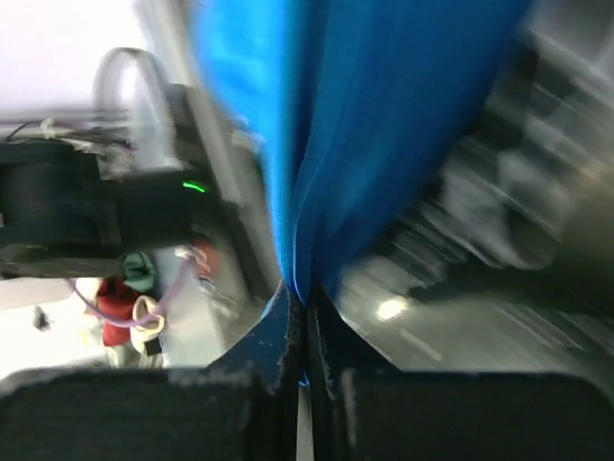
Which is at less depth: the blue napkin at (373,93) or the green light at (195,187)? the blue napkin
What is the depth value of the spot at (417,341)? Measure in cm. around 15.3 cm
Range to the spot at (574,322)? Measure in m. around 0.101 m
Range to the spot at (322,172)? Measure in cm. around 12.6 cm
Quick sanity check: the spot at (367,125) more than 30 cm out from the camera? no
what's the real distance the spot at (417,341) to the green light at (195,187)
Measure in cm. around 22.7 cm
